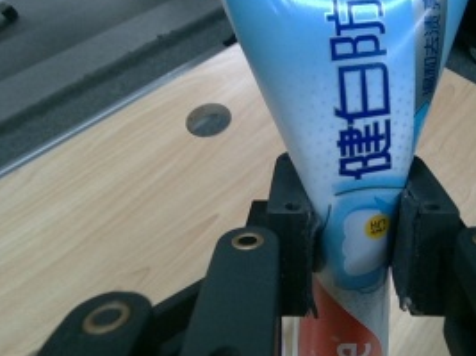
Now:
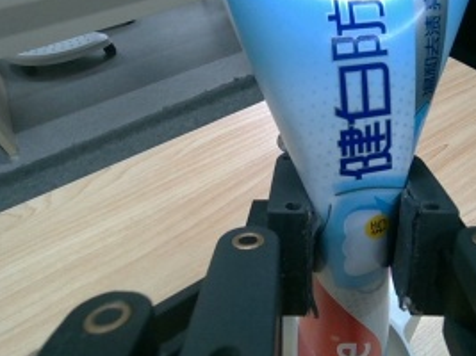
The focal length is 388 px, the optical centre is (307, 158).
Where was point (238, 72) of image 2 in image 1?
[160, 28]
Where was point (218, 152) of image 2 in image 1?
[129, 141]
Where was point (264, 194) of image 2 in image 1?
[177, 180]
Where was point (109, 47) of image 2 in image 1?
[8, 10]
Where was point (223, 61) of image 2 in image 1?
[143, 17]
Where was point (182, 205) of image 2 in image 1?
[98, 200]
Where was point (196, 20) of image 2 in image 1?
out of view
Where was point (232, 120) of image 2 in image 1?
[140, 105]
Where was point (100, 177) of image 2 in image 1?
[10, 181]
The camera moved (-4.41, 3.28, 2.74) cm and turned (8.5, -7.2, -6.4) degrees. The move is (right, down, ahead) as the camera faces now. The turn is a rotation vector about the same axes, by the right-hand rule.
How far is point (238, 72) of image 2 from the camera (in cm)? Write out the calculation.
Match in image 1: (160, 28)
Lens distortion: small
With the camera's turn undone = (160, 28) rotated by (-8.5, 7.2, 6.4) degrees = (229, 81)
Parallax in x = 229 - 238 = -9 px, too small to triangulate
Estimated depth ≈ 163.5 cm
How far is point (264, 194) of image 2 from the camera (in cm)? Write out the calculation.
Match in image 1: (177, 180)
Lens distortion: small
With the camera's turn undone = (177, 180) rotated by (-8.5, 7.2, 6.4) degrees = (223, 225)
Parallax in x = 223 - 264 = -41 px
Pixels from centre = 223 - 307 = -84 px
Depth = (focal length · move right - pixels from centre · move ahead) / parallax = (388 · (-4.41) - (-84) · 2.74) / (-41) = (-1711.08 - (-230.16)) / (-41) = -1480.92 / (-41) = 36.1 cm
